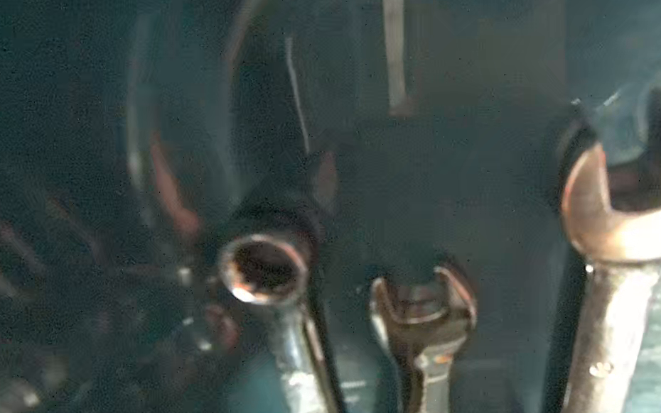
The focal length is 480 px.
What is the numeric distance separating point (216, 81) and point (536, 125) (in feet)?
0.136

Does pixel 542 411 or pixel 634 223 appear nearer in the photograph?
pixel 634 223

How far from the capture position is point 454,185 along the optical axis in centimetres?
6.4

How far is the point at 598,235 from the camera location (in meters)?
0.057

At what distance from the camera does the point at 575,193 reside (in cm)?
5.7

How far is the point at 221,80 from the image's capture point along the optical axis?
6.7 cm

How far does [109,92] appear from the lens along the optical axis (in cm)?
7.1

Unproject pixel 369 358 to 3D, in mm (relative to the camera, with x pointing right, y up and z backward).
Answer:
(7, -24, -82)

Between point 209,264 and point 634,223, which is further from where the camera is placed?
point 209,264

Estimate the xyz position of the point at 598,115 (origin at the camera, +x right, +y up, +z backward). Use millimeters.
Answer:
(34, 11, -54)

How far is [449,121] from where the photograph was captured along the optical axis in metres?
0.061

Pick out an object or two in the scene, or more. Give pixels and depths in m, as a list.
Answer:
- small wrench (423, 362): 0.076 m

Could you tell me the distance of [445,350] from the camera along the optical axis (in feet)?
0.244

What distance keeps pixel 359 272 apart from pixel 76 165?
41 millimetres

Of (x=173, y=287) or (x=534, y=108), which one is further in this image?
(x=173, y=287)

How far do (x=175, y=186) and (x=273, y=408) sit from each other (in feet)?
0.133

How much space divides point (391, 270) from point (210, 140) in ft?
0.100

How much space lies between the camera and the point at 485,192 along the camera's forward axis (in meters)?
0.063
